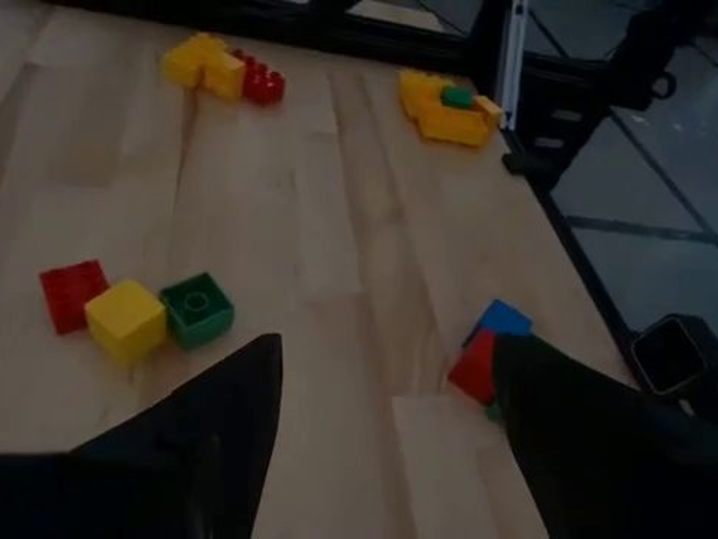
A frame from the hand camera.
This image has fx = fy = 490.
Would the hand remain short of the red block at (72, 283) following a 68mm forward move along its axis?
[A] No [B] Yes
B
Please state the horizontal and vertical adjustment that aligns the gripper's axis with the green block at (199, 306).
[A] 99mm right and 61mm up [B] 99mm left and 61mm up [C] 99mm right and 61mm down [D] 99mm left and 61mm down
D
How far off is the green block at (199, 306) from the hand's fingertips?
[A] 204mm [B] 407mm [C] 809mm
A
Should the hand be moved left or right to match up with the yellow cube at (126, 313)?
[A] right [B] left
B
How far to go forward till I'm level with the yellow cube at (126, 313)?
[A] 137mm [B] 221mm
A
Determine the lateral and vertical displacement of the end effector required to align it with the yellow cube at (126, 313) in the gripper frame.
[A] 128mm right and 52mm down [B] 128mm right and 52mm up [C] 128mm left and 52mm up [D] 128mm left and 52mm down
D
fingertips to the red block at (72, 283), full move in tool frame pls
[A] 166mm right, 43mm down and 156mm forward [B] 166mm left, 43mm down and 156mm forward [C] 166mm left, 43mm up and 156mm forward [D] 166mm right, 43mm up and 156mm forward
B
